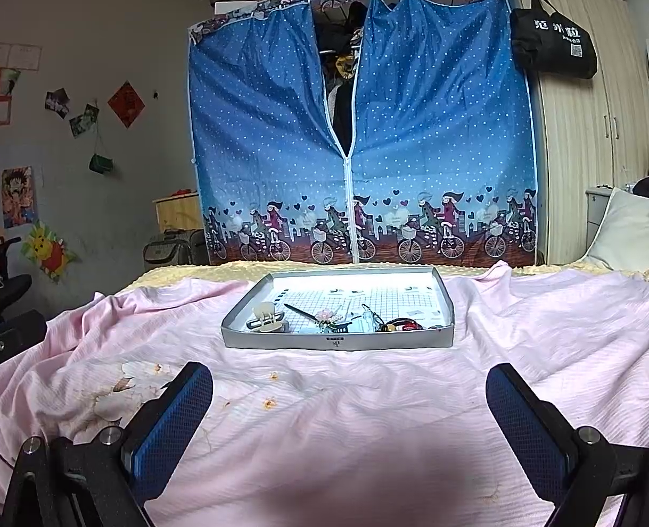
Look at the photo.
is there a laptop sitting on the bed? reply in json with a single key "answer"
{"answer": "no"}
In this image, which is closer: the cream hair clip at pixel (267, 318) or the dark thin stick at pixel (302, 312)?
The cream hair clip.
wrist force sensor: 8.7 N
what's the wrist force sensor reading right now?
8.7 N
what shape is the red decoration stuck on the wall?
a diamond
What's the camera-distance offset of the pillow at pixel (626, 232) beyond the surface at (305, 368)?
21.9 centimetres.
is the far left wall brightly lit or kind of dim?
kind of dim
